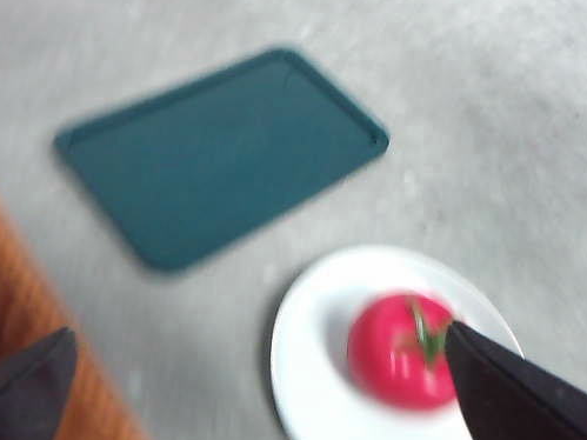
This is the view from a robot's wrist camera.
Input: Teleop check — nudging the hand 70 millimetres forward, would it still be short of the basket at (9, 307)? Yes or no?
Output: yes
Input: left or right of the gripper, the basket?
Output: left
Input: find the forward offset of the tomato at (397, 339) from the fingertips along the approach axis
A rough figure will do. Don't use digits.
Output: one hundred eighty-three millimetres
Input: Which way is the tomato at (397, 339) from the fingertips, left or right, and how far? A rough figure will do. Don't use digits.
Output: eighty-four millimetres to the right
